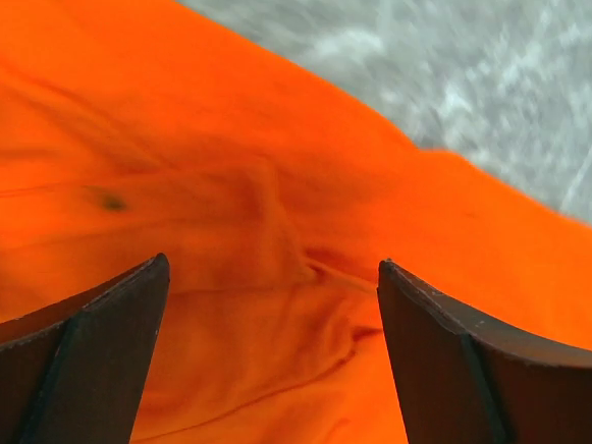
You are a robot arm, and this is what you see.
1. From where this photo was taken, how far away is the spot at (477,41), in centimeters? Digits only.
22.9
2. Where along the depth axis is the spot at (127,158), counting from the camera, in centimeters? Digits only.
15.8
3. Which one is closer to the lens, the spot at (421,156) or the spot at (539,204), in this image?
spot at (421,156)
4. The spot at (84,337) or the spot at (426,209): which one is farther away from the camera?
spot at (426,209)
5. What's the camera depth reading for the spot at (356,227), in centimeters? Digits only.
21.2
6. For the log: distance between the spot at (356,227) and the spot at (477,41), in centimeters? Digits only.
13.0
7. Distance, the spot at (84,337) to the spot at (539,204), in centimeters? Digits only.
29.1
